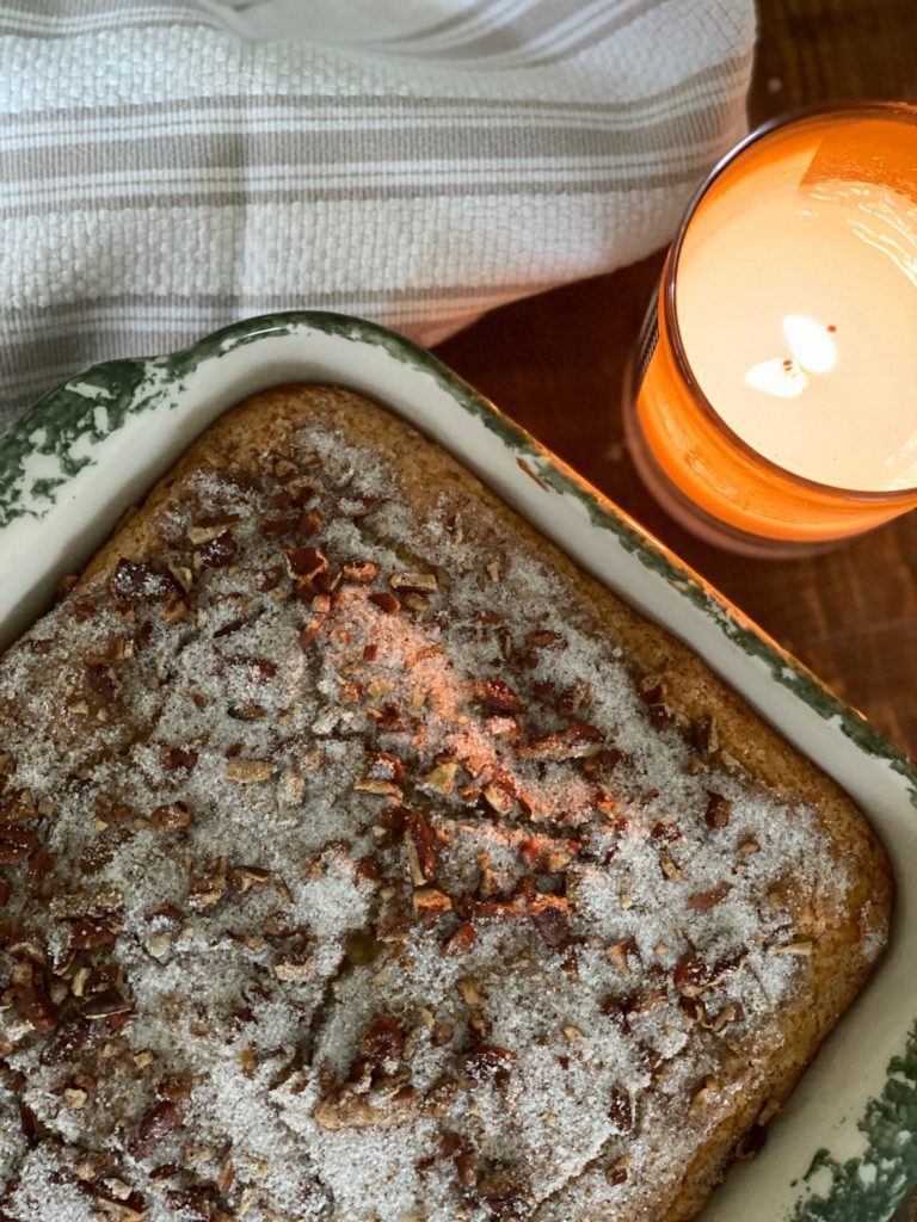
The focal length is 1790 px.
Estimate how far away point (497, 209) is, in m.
0.484
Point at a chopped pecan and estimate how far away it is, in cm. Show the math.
Position in the image: (564, 745)
Opposite edges: (519, 752), (602, 736)
Size in pixels = sqrt((602 - 519)**2 + (752 - 736)**2) = 85 px
True size ~ 2.1 cm
Depth = focal length * true size / size in pixels = 1790 * 2.1 / 85 = 44.2 cm
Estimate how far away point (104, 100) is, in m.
0.471
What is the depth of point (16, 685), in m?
0.454
